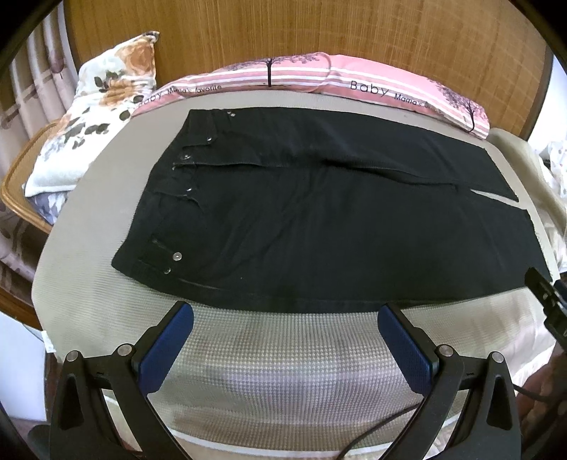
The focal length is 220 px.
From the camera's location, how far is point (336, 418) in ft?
0.454

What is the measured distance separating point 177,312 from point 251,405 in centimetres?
11.8

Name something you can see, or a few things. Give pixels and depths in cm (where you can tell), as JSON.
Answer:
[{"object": "grey-white patterned bed cover", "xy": [283, 371], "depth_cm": 15.4}, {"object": "floral pillow", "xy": [95, 116]}]

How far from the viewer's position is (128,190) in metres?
0.279

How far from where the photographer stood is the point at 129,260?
0.195 m

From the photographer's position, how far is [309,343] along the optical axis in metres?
0.170

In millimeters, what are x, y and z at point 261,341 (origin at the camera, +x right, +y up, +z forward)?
(-20, -86, 170)

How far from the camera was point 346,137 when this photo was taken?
1.089ft

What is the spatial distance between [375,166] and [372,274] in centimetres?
16.8

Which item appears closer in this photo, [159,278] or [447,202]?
[159,278]

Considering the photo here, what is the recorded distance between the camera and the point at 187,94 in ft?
1.461

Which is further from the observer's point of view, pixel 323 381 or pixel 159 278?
pixel 159 278

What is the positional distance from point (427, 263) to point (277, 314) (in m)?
0.178

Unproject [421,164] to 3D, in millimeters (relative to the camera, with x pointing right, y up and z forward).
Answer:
(238, 131, 311)

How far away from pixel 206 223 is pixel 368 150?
0.878 feet

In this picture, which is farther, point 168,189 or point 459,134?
point 459,134

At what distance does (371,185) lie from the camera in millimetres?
272

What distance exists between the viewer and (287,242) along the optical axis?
0.222 metres
